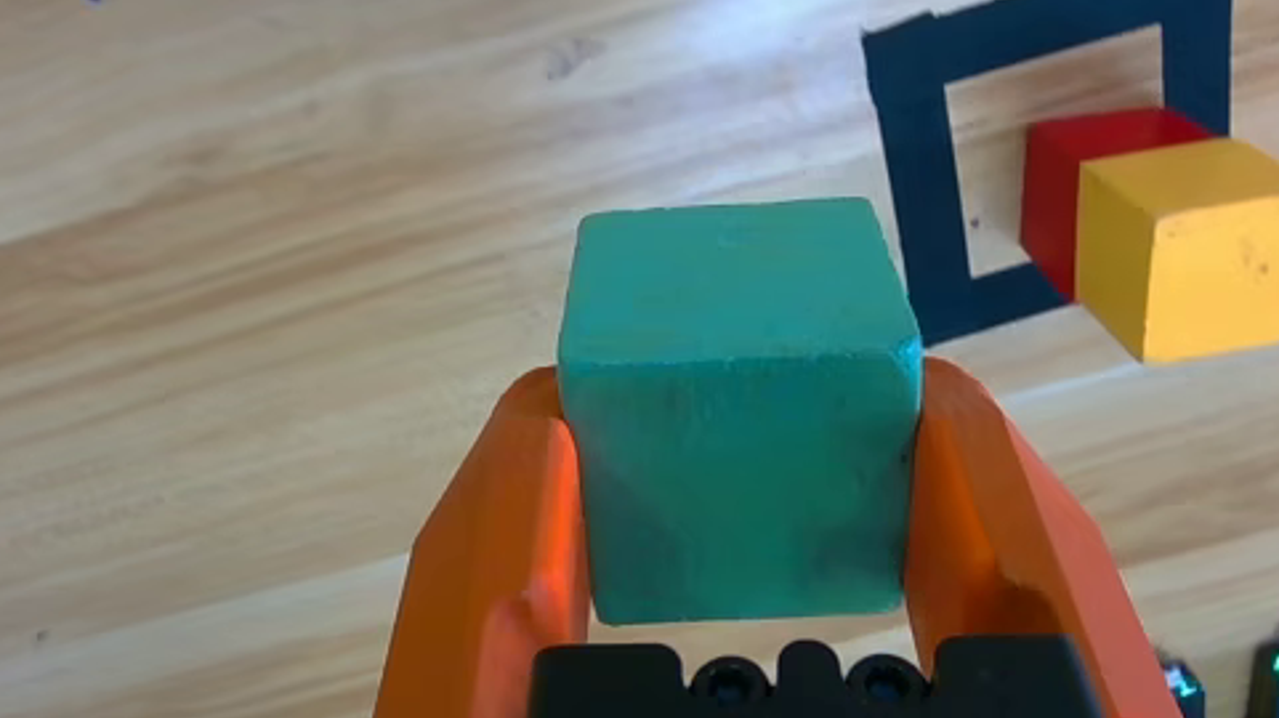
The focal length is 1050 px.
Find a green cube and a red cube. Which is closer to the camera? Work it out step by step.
Green cube: at (740, 397), depth ≈ 12.5 cm
Red cube: at (1051, 198), depth ≈ 28.9 cm
Depths: 12.5 < 28.9
Closer: green cube
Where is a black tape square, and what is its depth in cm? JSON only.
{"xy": [921, 147], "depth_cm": 30.2}
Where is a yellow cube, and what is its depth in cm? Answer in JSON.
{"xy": [1200, 243], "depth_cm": 23.4}
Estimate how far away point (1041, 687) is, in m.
0.079
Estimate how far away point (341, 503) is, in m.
0.345
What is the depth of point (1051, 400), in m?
0.349
